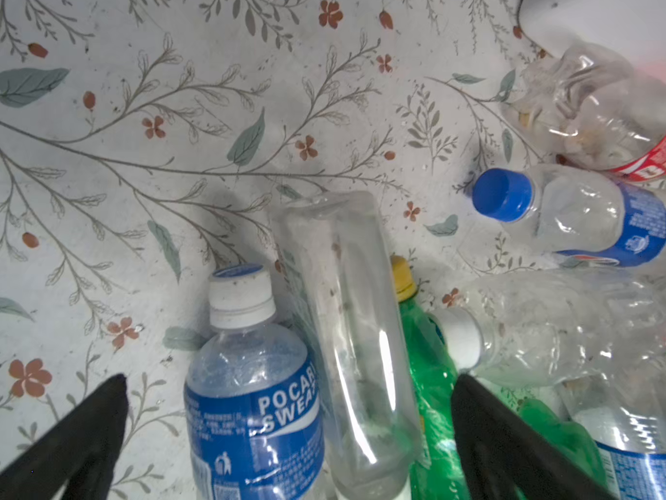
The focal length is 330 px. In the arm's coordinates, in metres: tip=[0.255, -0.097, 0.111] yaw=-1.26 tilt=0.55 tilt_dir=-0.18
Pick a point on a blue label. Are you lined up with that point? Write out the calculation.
Blue label: at (256, 433)
Where the gripper would land: (250, 331)
Error right in the picture ~ 0.000 m
Error up in the picture ~ -0.034 m
Picture right, in the arm's axes = (cos(yaw), sin(yaw)) = (cos(-1.26), sin(-1.26)) = (0.306, -0.952)
Picture up, in the arm's axes = (-sin(yaw), cos(yaw)) = (0.952, 0.306)
Move = error right * picture right + error up * picture up = 0.000 * (0.306, -0.952) + (-0.034) * (0.952, 0.306) = (-0.032, -0.010) m
New position = tip + move = (0.255, -0.097) + (-0.032, -0.010) = (0.223, -0.107) m
Length of the move = sqrt((-0.032)**2 + (-0.010)**2) = 0.034 m
Lined up (within 0.02 m)? 0.034 >= 0.02, so no
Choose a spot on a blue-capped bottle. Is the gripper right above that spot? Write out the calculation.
Blue-capped bottle: at (253, 381)
Where the gripper would land: (250, 331)
Error right in the picture ~ -0.001 m
Error up in the picture ~ -0.016 m
Picture right, in the arm's axes = (cos(yaw), sin(yaw)) = (cos(-1.26), sin(-1.26)) = (0.306, -0.952)
Picture up, in the arm's axes = (-sin(yaw), cos(yaw)) = (0.952, 0.306)
Move = error right * picture right + error up * picture up = -0.001 * (0.306, -0.952) + (-0.016) * (0.952, 0.306) = (-0.016, -0.004) m
New position = tip + move = (0.255, -0.097) + (-0.016, -0.004) = (0.239, -0.101) m
Length of the move = sqrt((-0.016)**2 + (-0.004)**2) = 0.016 m
Lined up (within 0.02 m)? 0.016 < 0.02, so yes
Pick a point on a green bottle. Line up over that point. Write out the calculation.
Green bottle: at (438, 371)
Where the gripper would land: (250, 331)
Error right in the picture ~ 0.092 m
Error up in the picture ~ -0.023 m
Picture right, in the arm's axes = (cos(yaw), sin(yaw)) = (cos(-1.26), sin(-1.26)) = (0.306, -0.952)
Picture up, in the arm's axes = (-sin(yaw), cos(yaw)) = (0.952, 0.306)
Move = error right * picture right + error up * picture up = 0.092 * (0.306, -0.952) + (-0.023) * (0.952, 0.306) = (0.006, -0.095) m
New position = tip + move = (0.255, -0.097) + (0.006, -0.095) = (0.261, -0.192) m
Length of the move = sqrt(0.006**2 + (-0.095)**2) = 0.095 m
Already lined up (within 0.02 m)? 0.095 >= 0.02, so no
